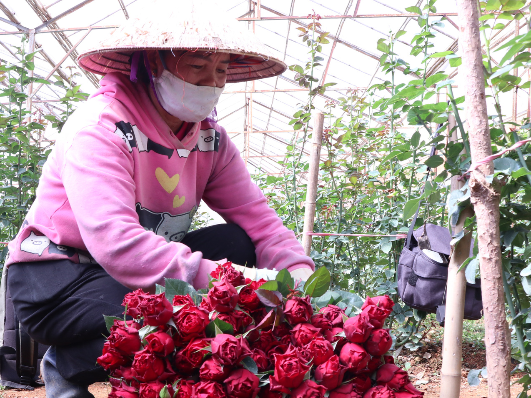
* **nearer to lens (the wooden stake near [454, 330] / the backpack near [14, 346]):** the wooden stake
* **3D distance between the backpack near [14, 346] and the wooden stake near [454, 330]:** 3 ft
